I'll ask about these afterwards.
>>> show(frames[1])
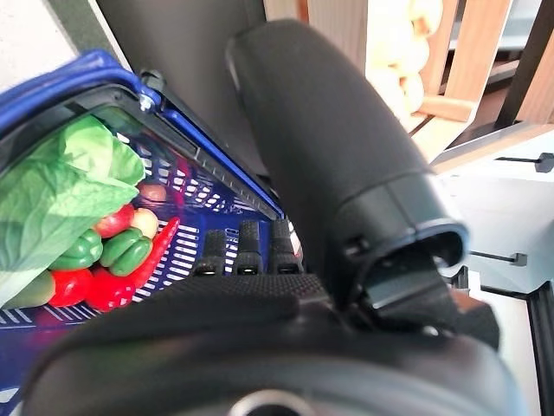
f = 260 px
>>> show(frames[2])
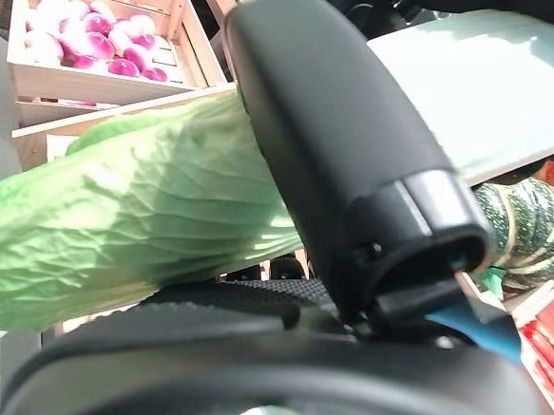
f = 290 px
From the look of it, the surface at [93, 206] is 0.096 m from the camera.
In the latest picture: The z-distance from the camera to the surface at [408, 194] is 0.052 m.
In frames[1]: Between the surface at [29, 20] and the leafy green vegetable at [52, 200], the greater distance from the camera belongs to the surface at [29, 20].
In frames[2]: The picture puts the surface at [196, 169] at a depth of 0.099 m.
